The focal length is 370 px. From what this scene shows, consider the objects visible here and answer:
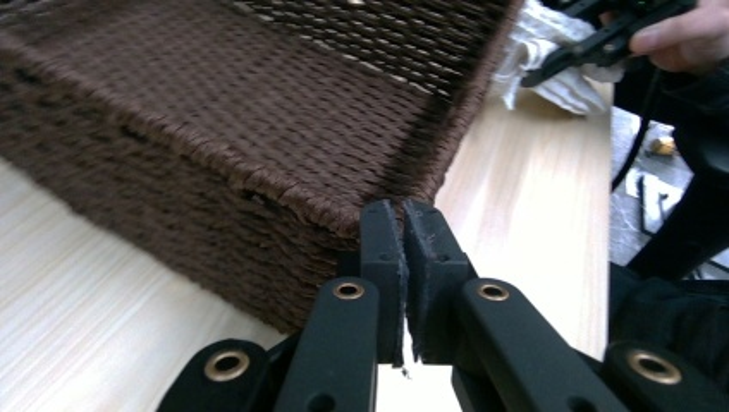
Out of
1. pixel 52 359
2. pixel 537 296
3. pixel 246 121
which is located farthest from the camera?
pixel 246 121

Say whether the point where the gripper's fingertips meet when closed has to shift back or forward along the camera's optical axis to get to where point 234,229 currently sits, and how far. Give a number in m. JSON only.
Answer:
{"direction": "forward", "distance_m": 0.049}

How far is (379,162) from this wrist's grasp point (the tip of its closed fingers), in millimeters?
186

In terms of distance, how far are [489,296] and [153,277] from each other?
21.1 centimetres

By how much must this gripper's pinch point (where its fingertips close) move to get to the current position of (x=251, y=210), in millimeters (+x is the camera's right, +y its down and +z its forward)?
(-51, -6, 25)

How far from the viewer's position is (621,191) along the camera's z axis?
1373 millimetres

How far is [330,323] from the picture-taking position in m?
0.064

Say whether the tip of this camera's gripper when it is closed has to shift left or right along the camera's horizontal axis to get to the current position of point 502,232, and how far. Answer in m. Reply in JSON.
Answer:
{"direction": "right", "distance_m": 0.096}

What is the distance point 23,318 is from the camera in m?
0.195

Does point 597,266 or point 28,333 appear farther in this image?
point 597,266

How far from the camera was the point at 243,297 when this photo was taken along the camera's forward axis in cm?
20.6

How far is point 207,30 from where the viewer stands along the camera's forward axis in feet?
1.153

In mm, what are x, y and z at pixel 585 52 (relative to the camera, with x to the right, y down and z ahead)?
(179, -125, 300)

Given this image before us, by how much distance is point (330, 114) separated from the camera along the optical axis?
0.315 m

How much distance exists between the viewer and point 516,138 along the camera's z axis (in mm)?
358

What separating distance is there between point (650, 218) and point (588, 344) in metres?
1.317

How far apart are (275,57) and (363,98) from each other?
0.092 metres

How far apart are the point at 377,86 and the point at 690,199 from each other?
14.83 inches

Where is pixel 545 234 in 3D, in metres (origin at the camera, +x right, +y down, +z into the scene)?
(0.142, 0.022, 0.292)

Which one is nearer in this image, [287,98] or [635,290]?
[287,98]

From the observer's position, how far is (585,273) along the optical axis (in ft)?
0.911

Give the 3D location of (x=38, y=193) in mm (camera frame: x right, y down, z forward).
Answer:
(-208, -9, 237)

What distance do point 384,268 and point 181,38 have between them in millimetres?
349

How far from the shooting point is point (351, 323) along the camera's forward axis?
64 mm

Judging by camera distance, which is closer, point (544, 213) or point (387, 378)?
point (387, 378)

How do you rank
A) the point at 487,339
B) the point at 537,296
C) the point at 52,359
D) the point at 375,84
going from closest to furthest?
the point at 487,339, the point at 52,359, the point at 537,296, the point at 375,84

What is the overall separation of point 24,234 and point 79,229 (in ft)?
0.092
